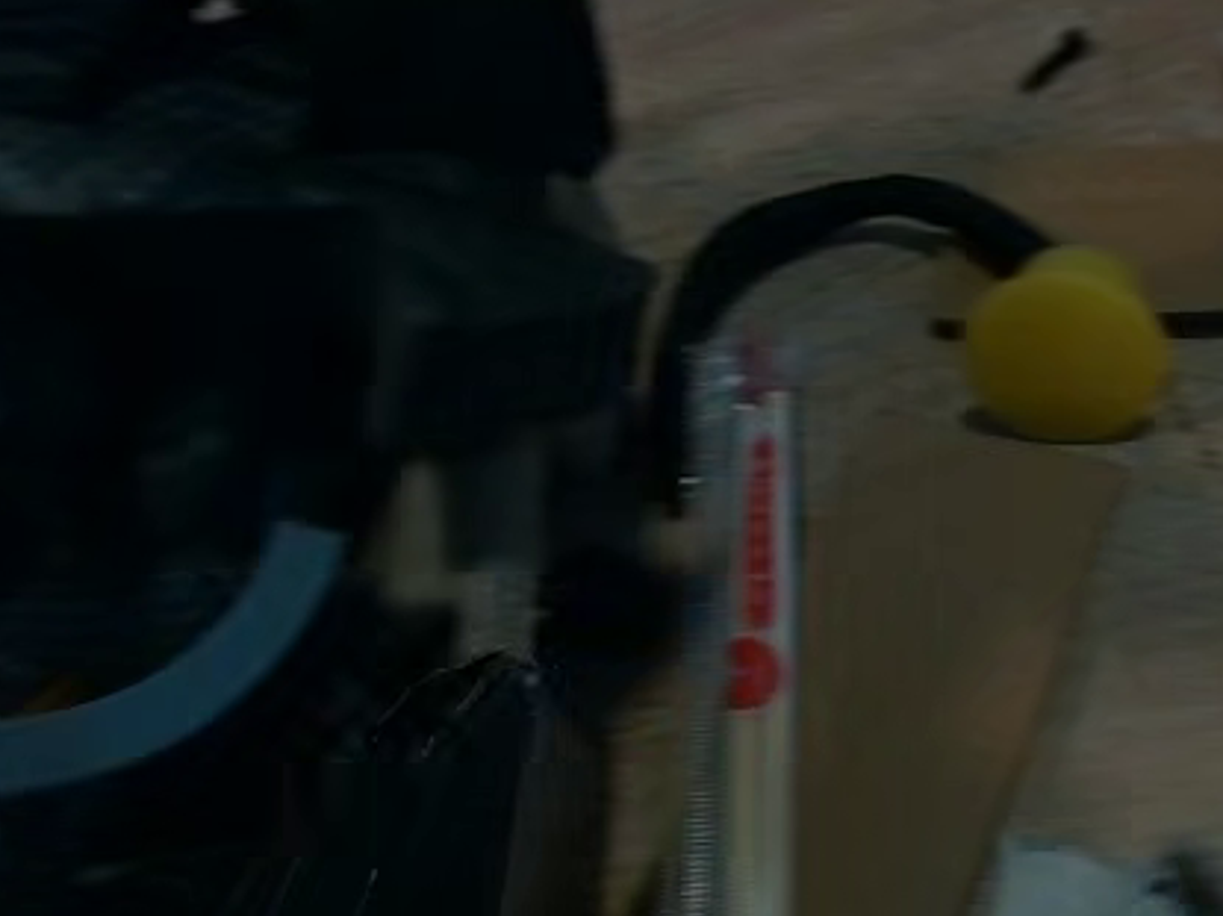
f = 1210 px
**Question:** Does the small yellow ball near (1065, 343) measure less than 1.3 centimeters from side to side? Answer yes or no.
**Answer:** no

**Question:** Compute the depth of the small yellow ball near (1065, 343) in camera coordinates.
**Answer:** approx. 18.0 centimeters

